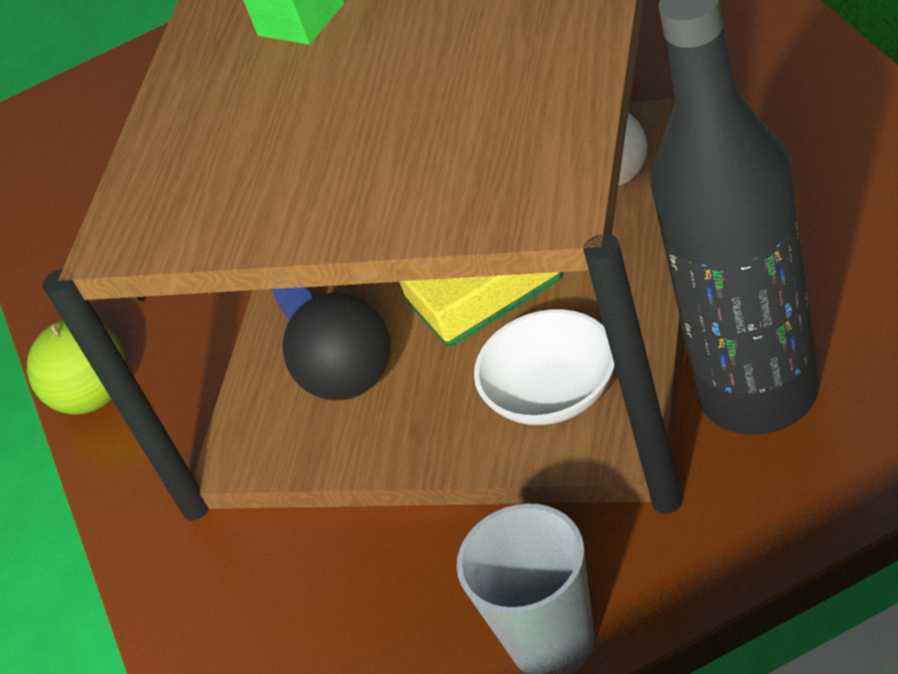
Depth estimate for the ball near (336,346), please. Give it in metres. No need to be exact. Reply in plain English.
The distance between the camera and the ball near (336,346) comes out to 1.05 m.

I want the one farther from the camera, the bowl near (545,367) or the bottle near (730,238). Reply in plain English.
Out of the bowl near (545,367) and the bottle near (730,238), the one further from the camera is the bowl.

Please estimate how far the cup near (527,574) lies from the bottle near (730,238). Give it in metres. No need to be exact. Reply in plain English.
As the crow flies, the cup near (527,574) to the bottle near (730,238) is 0.22 m.

